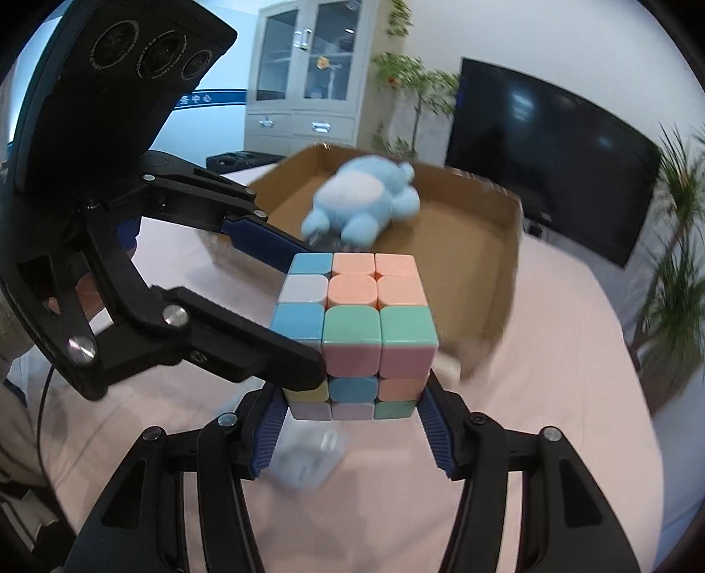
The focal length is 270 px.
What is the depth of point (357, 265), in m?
0.11
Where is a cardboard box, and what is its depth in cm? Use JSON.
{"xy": [463, 237], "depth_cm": 41.8}
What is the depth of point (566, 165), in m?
0.85
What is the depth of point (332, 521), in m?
0.16
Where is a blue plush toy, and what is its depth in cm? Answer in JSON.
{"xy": [368, 194], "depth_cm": 35.3}
